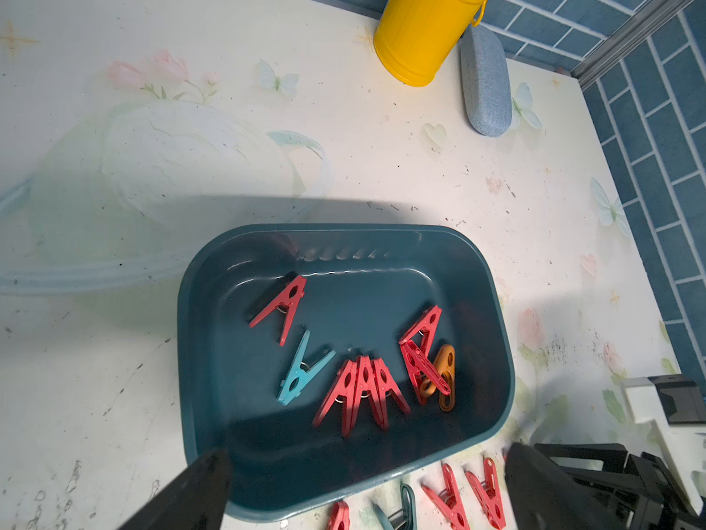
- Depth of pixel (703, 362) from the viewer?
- Roughly 46.5 centimeters
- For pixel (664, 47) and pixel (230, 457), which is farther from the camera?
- Pixel (664, 47)
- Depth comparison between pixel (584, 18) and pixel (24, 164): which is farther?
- Pixel (584, 18)
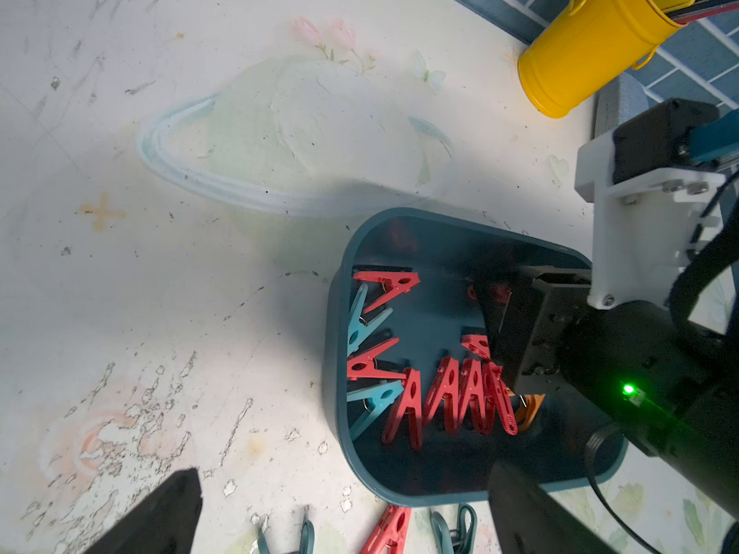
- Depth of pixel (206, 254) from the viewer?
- Roughly 20.7 centimeters
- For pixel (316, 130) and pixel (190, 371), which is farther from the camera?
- Pixel (316, 130)
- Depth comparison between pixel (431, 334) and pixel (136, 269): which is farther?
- Pixel (431, 334)
